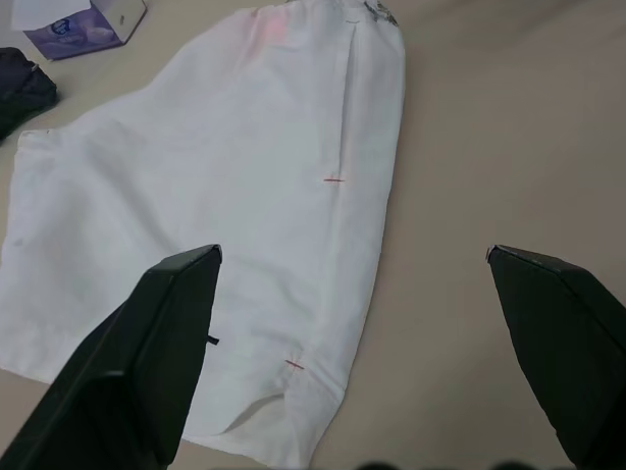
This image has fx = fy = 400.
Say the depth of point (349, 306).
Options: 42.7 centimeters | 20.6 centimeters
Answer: 20.6 centimeters
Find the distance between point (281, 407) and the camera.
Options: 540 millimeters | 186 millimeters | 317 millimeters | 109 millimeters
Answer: 186 millimeters
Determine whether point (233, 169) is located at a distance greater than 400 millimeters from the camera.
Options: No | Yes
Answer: No
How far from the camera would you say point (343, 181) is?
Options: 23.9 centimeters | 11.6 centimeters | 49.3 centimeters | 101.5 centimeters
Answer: 23.9 centimeters
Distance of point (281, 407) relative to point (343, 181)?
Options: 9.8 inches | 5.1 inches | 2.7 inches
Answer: 5.1 inches
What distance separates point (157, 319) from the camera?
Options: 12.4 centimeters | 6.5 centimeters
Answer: 6.5 centimeters
